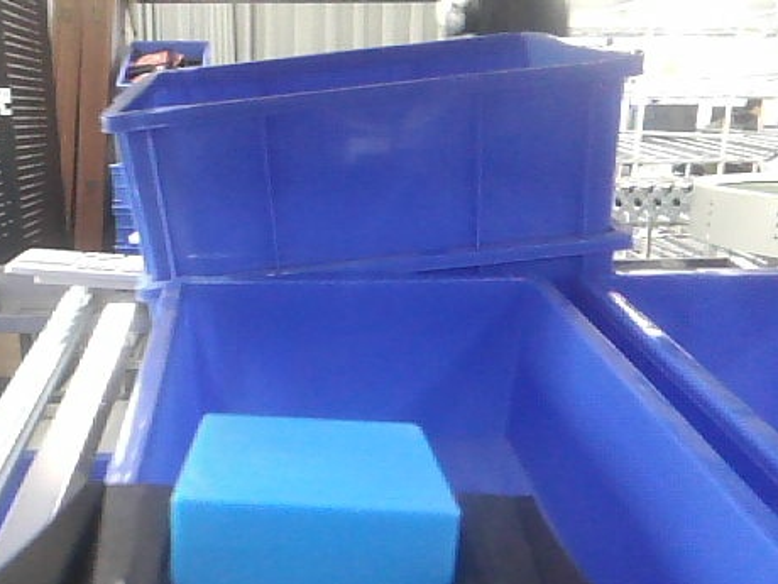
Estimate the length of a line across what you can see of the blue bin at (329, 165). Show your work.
Actual size ≈ 41.5 cm
Opposite edges: (130, 185), (617, 137)
Size in the image = sqrt((617 - 130)^2 + (185 - 137)^2) = 489 px
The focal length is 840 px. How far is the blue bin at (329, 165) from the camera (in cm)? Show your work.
Depth = focal length * actual size / size in the image = 840 * 41.5 / 489 = 71.3 cm
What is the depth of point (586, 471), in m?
0.643
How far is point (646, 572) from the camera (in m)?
0.542
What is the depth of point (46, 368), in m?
0.996
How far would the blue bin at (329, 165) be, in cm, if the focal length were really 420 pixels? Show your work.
Depth = focal length * actual size / size in the image = 420 * 41.5 / 489 = 35.6 cm
